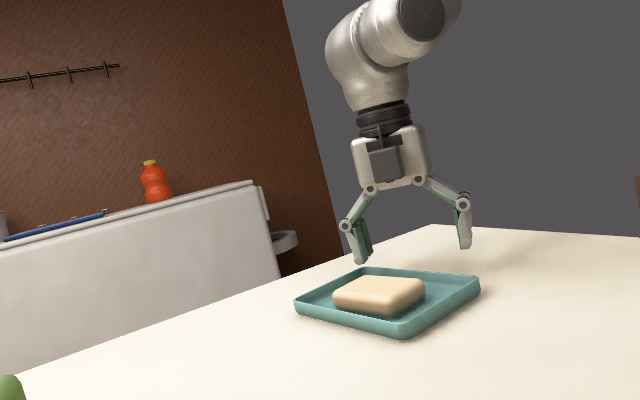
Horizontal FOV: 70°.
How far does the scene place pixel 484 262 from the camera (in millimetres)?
554

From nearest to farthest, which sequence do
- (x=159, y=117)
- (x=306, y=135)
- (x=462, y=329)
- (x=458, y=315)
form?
(x=462, y=329)
(x=458, y=315)
(x=159, y=117)
(x=306, y=135)

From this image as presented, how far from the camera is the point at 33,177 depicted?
298.9 centimetres

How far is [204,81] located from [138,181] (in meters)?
0.891

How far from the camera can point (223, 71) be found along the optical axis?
3.512 m

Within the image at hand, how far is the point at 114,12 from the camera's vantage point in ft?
10.489

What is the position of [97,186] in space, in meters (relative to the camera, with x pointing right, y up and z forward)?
(-1.527, 0.093, 3.146)

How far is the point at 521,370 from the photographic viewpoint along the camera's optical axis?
31.3cm

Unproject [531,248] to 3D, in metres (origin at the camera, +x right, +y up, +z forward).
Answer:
(0.260, -0.060, 0.562)

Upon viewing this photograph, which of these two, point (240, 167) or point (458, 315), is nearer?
point (458, 315)

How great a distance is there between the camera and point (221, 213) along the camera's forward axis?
2788 mm

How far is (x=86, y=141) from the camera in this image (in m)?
3.119

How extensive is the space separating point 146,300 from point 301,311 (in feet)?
7.687

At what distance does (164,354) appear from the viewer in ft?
1.679

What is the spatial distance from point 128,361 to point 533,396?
0.425m

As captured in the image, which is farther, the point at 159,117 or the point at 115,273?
the point at 159,117

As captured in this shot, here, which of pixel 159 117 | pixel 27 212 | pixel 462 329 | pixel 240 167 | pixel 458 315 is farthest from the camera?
pixel 240 167

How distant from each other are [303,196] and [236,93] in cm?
97.4

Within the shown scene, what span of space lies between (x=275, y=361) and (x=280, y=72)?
3.499 metres

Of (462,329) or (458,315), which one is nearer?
(462,329)

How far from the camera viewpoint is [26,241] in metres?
2.385

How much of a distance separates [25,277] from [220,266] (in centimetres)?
100.7

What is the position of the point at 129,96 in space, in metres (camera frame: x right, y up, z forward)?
(-1.344, 0.730, 3.234)
